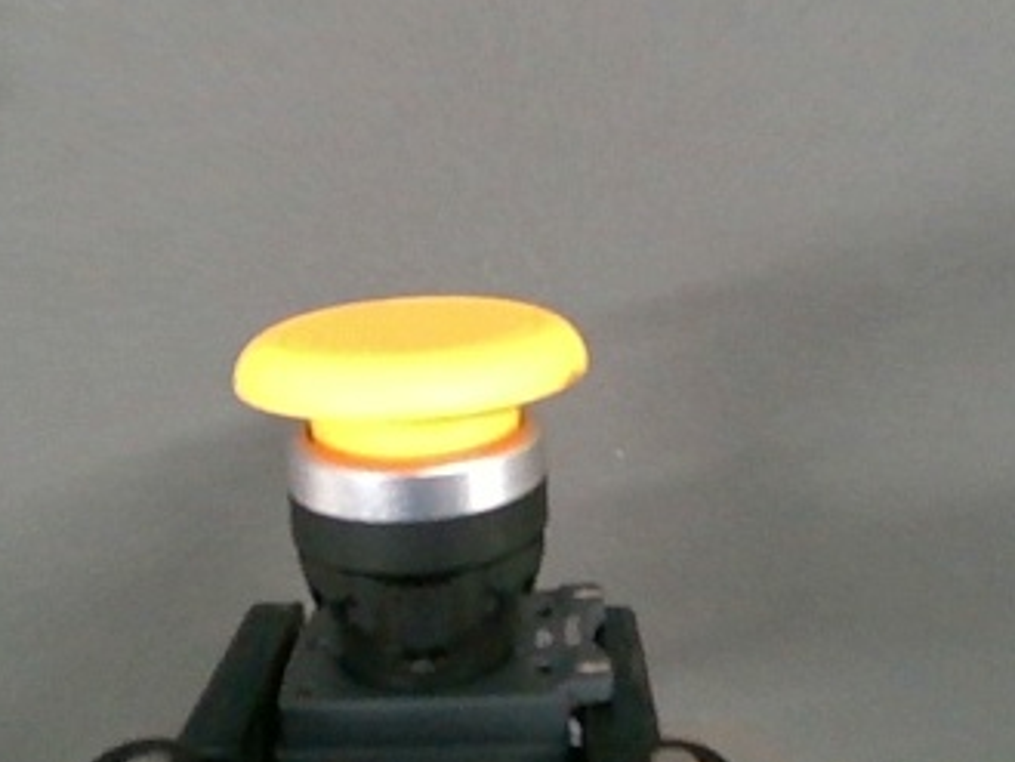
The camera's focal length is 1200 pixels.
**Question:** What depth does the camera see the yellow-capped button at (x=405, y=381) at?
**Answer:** 126 millimetres

